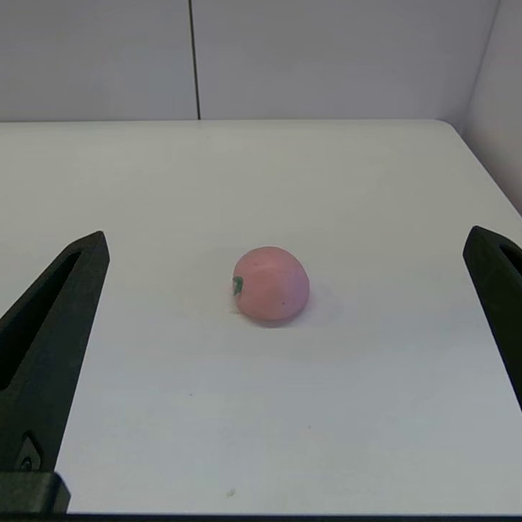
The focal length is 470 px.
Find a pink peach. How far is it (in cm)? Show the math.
Location: (272, 280)
Opposite edges: (233, 283), (309, 283)
Span in pixels = 309 - 233 = 76 px
True span ≈ 5.8 cm
Depth = focal length · true span / span in pixels = 470 · 5.8 / 76 = 35.9 cm
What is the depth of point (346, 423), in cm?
30.4
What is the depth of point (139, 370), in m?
0.342
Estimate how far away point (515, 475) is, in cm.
27.4
